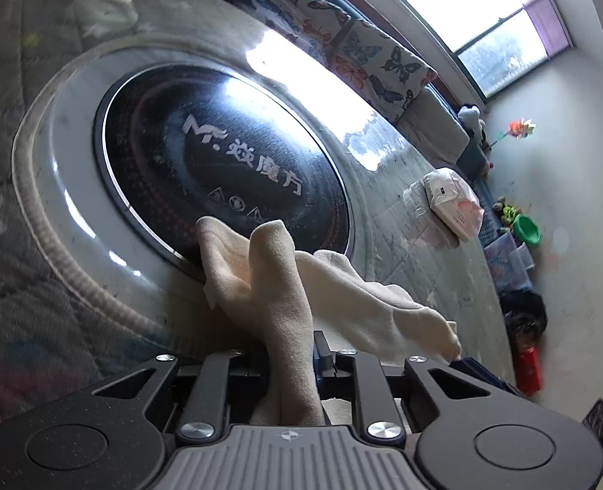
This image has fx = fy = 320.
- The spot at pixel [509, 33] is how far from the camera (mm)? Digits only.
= 2046
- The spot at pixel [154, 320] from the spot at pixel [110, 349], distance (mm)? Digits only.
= 28
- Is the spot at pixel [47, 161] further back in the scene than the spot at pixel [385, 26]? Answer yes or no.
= no
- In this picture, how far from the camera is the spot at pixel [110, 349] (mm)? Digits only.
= 118
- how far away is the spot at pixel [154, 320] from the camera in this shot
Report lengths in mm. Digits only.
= 140
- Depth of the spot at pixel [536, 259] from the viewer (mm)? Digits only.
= 1908
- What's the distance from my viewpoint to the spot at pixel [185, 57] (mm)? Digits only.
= 259
